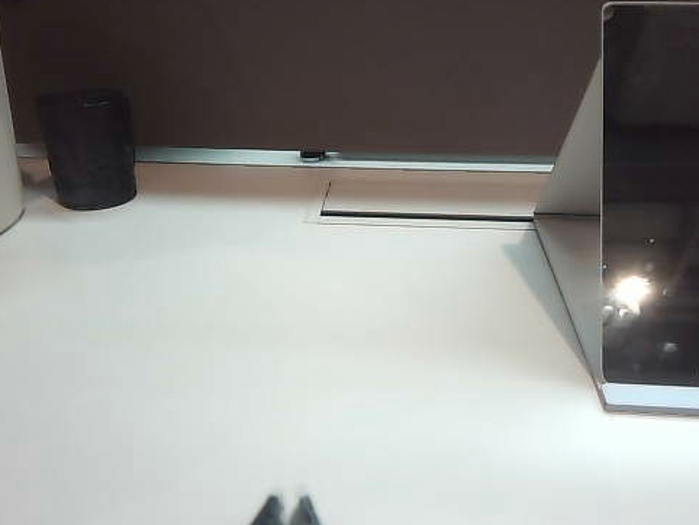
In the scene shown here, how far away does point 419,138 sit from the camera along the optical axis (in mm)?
710

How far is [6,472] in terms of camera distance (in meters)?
0.320

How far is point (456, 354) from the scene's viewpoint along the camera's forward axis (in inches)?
16.08

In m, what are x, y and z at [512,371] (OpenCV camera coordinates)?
(0.098, 0.066, 0.392)

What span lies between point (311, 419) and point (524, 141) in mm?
457

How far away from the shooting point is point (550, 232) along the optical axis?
0.552 metres

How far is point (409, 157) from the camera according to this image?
0.724 meters

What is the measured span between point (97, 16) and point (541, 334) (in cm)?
54.0

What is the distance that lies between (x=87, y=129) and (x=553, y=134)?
1.518ft

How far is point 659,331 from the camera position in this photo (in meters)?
0.379

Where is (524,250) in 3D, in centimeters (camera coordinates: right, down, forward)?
(14.5, -1.0, 54.4)

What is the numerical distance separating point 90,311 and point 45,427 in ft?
0.408

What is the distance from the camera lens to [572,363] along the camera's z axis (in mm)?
400

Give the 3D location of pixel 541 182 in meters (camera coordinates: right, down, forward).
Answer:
(0.198, -0.083, 0.675)

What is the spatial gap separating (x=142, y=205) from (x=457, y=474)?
43.9 centimetres

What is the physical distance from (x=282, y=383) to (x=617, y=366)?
193mm

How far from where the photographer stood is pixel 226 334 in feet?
1.413

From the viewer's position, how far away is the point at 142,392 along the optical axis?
1.233 feet

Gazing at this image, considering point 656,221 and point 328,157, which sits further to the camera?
point 328,157

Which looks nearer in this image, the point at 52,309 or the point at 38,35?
the point at 52,309
